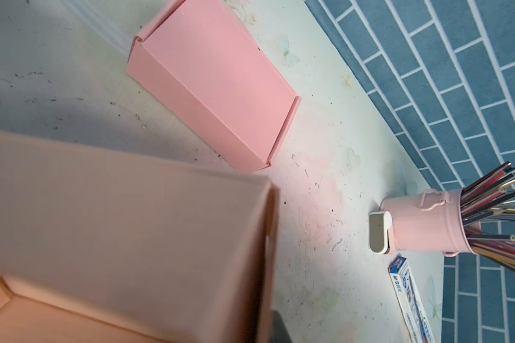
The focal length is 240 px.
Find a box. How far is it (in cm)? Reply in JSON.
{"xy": [200, 62], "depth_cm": 21.7}
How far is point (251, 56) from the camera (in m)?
0.256
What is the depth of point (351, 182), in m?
0.405
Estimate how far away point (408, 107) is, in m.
0.512
